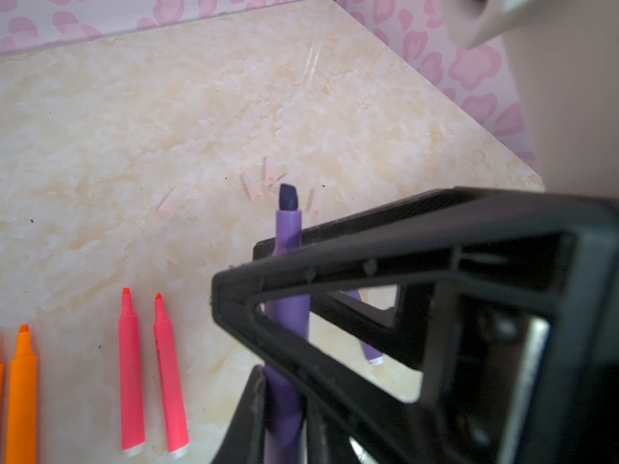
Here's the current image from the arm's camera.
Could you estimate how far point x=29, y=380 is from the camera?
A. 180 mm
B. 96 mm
A. 180 mm
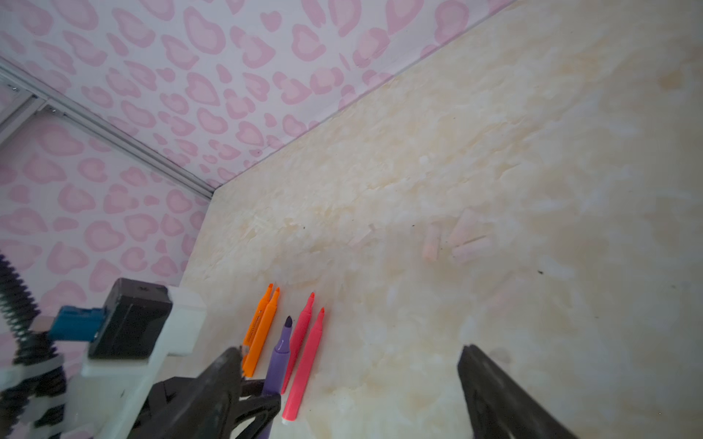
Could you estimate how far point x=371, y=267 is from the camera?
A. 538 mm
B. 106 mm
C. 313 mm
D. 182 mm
C. 313 mm
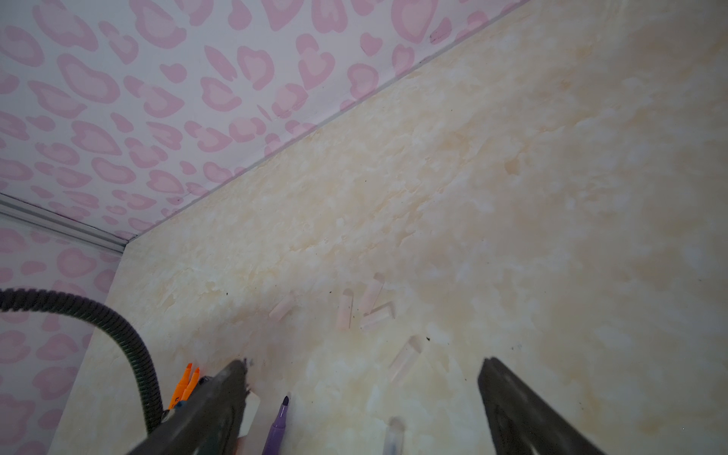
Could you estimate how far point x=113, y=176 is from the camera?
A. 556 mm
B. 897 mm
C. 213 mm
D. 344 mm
A. 556 mm
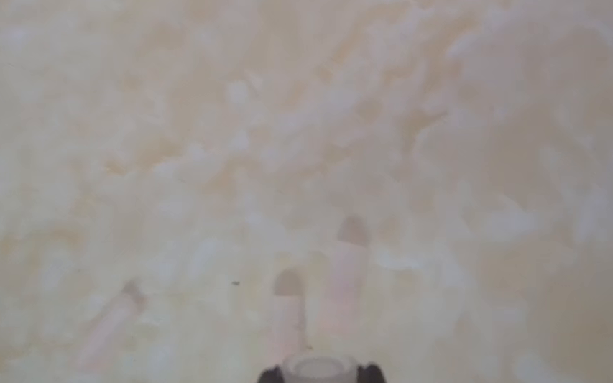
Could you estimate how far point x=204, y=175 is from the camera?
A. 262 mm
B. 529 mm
A. 262 mm
